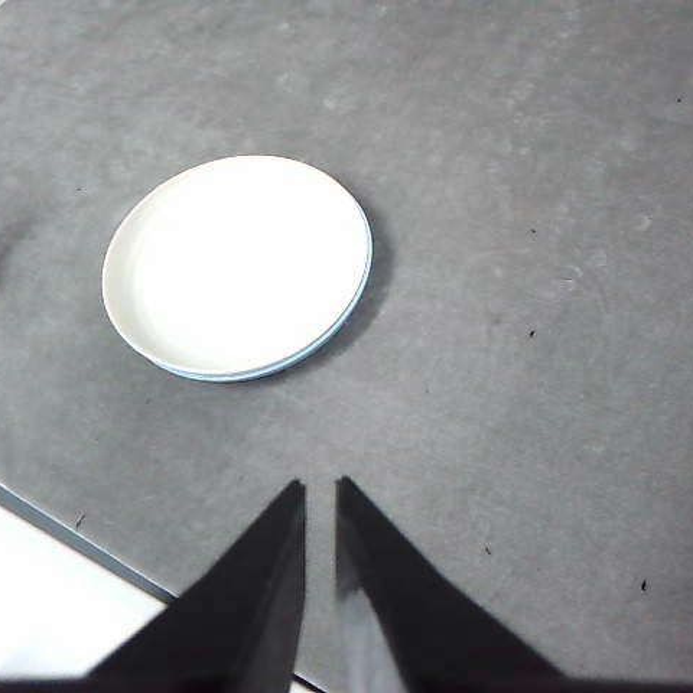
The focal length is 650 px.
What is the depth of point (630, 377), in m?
0.41
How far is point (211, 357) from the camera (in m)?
0.47
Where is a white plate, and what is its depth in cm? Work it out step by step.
Location: (237, 267)
Endpoints: (147, 357), (328, 176)
Span in the image = √((328 - 147)² + (357 - 176)²) = 256 px
True span ≈ 19.4 cm
Depth = focal length × true span / span in the image = 650 × 19.4 / 256 = 49.3 cm
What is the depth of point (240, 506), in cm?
42.1
